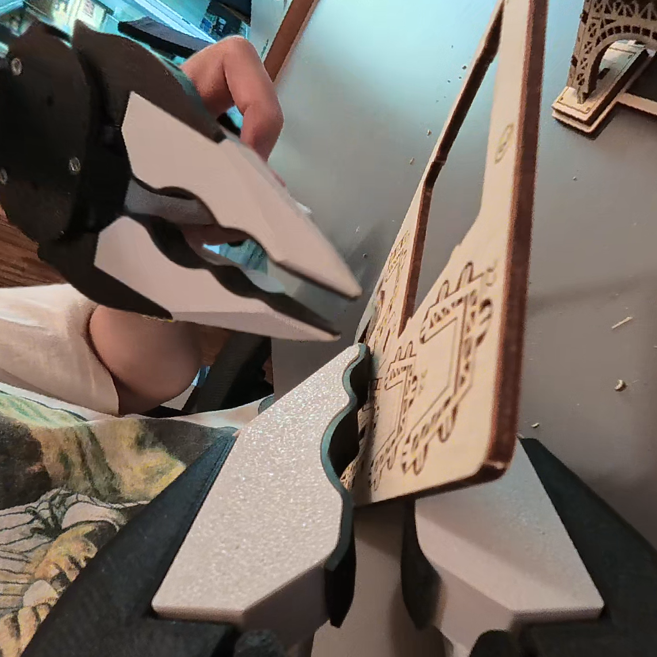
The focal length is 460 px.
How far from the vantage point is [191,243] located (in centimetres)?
23.7

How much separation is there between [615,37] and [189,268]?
146 millimetres

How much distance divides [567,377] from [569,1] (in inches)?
6.23

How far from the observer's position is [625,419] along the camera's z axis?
0.101m

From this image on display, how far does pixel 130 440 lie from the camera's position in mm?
340

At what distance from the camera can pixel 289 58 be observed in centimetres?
73.0

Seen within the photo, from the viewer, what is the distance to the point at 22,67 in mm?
199

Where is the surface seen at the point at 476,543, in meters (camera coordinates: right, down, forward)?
(0.023, 0.034, 0.067)

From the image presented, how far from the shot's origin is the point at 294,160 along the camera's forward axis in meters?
0.477

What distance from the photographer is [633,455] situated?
0.096m

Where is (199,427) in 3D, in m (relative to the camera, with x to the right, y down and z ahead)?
(-0.101, 0.082, 0.378)

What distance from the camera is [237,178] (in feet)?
0.535

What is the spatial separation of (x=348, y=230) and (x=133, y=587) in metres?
0.250

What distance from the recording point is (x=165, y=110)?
0.172 meters

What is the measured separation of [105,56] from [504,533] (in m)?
0.197

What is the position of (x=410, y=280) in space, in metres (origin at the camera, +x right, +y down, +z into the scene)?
(0.021, -0.011, 0.118)
